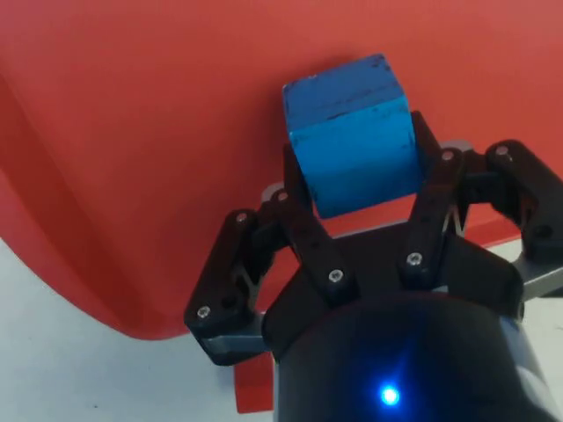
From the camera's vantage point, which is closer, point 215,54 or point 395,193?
point 395,193

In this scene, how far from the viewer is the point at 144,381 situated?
40.2 cm

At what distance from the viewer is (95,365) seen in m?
0.388

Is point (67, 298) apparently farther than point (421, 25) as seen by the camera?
Yes

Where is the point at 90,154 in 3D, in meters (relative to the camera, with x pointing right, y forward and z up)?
(-0.105, 0.294, 0.036)

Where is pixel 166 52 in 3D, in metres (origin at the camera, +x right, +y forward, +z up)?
(-0.058, 0.267, 0.084)

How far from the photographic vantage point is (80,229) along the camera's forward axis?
30.9cm

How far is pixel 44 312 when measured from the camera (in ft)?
1.170

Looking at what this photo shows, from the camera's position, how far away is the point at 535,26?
278 millimetres

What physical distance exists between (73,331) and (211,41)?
222 mm

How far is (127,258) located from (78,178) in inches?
2.39

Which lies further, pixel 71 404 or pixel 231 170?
pixel 71 404

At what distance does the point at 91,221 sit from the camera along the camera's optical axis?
315 millimetres

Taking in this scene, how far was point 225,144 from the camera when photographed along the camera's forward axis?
0.298m

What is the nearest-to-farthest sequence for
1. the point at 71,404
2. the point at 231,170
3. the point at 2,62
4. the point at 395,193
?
the point at 395,193, the point at 2,62, the point at 231,170, the point at 71,404

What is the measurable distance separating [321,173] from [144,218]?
0.147 meters

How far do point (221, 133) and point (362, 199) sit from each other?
0.108 metres

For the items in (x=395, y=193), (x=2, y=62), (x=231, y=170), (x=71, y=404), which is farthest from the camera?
(x=71, y=404)

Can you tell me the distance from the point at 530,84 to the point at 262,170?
0.509 feet

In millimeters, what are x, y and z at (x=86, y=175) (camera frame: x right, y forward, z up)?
(-110, 301, 25)

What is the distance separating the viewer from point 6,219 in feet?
0.923

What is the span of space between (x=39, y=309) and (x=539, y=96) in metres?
0.333

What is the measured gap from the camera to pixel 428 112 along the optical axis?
299mm
